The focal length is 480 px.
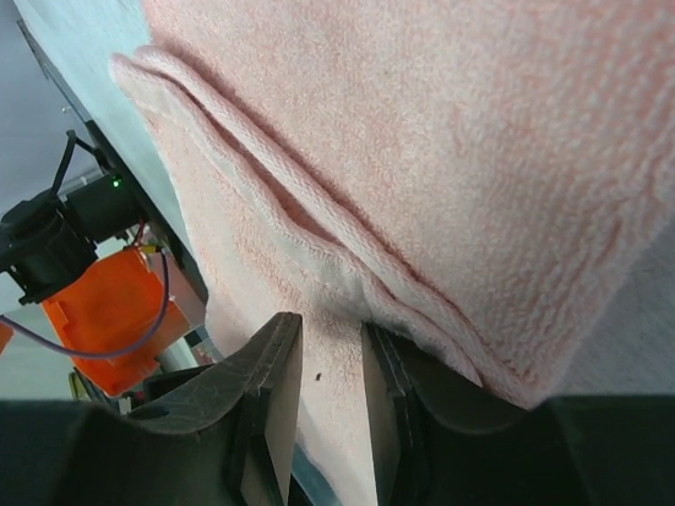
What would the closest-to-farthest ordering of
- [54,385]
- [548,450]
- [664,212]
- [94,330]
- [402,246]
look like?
[548,450], [664,212], [402,246], [94,330], [54,385]

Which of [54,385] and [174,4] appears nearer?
[174,4]

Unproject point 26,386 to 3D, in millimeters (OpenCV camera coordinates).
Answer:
(-1655, 711, 2525)

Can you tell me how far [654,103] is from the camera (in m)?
0.056

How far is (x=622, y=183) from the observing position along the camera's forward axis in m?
0.063

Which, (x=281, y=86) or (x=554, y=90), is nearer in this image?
(x=554, y=90)

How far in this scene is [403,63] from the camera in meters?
0.084

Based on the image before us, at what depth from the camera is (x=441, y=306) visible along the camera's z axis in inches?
4.12

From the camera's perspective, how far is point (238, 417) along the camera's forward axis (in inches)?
2.75

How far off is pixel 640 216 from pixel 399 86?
4.5cm

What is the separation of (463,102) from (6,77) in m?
0.769

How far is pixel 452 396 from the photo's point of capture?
0.080 m

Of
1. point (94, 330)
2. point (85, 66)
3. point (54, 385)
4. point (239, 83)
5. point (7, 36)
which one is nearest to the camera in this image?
point (239, 83)

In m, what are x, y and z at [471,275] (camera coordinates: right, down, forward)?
(0.026, 0.004, 0.095)

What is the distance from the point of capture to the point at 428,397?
80 mm

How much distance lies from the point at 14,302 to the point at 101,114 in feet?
0.664

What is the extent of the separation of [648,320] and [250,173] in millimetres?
103

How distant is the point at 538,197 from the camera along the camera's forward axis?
7.5cm

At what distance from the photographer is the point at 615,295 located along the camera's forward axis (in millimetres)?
74

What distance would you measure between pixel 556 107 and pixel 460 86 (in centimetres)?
1.7

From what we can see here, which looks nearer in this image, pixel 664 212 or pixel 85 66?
pixel 664 212

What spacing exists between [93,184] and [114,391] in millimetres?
1081

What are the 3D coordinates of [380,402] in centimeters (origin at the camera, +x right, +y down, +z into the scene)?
(0.9, 3.2, 10.4)
